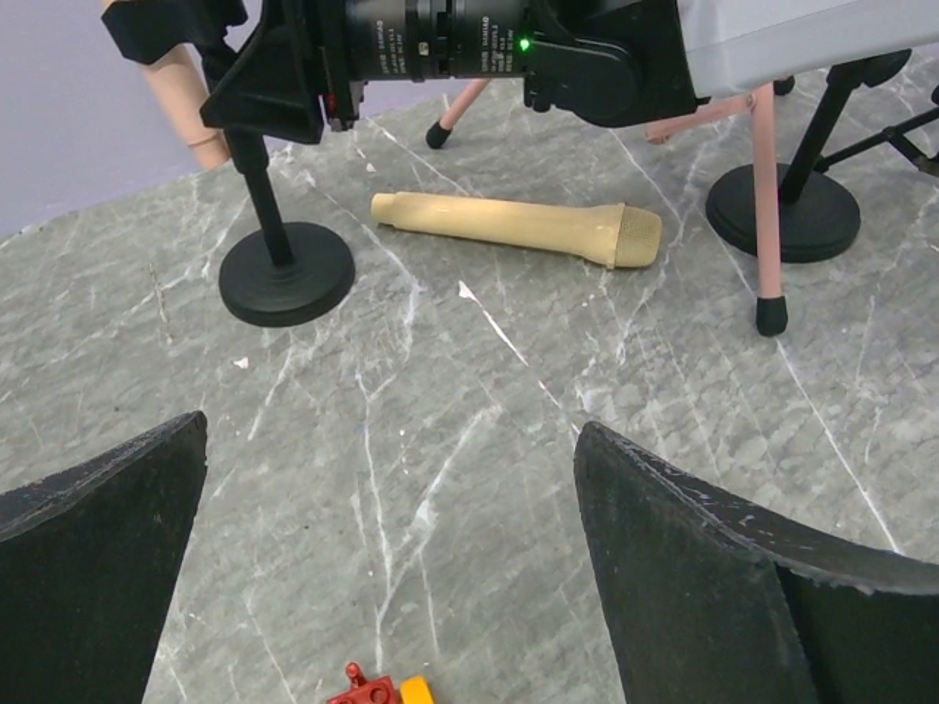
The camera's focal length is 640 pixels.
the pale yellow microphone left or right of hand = right
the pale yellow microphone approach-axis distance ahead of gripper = 315 mm
